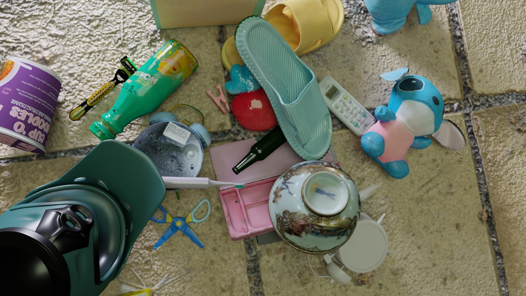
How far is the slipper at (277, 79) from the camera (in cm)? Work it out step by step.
Edges: (247, 17), (324, 156)
Physical size across the view ≈ 27.0 cm
Size in the image = √((324 - 247)² + (156 - 17)²) = 159 px
Focal length ≈ 380 px
Distance from the camera = focal length · physical size / size in the image = 380 · 27.0 / 159 = 64.5 cm
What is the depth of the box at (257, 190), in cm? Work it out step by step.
Edges: (254, 138), (254, 236)
Physical size across the view ≈ 18.0 cm
Size in the image = 236 - 138 = 98 px
Distance from the camera = focal length · physical size / size in the image = 380 · 18.0 / 98 = 69.8 cm
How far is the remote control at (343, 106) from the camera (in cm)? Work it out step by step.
Edges: (319, 83), (367, 129)
Physical size across the view ≈ 13.0 cm
Size in the image = √((367 - 319)² + (129 - 83)²) = 66 px
Distance from the camera = focal length · physical size / size in the image = 380 · 13.0 / 66 = 74.8 cm
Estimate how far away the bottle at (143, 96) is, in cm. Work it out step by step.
Edges: (98, 138), (187, 49)
Physical size across the view ≈ 21.5 cm
Size in the image = √((187 - 98)² + (138 - 49)²) = 126 px
Distance from the camera = focal length · physical size / size in the image = 380 · 21.5 / 126 = 64.8 cm
